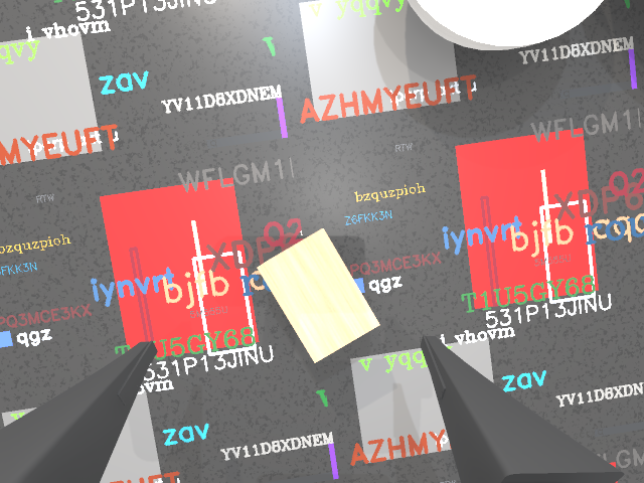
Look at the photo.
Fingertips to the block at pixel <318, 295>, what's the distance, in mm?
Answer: about 24 mm
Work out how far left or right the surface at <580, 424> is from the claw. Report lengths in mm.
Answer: 146 mm to the right
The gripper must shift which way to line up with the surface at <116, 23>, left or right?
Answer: left
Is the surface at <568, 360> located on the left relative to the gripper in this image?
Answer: no
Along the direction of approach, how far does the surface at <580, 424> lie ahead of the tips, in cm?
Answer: about 0.9 cm
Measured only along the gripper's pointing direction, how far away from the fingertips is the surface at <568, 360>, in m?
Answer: about 0.025 m
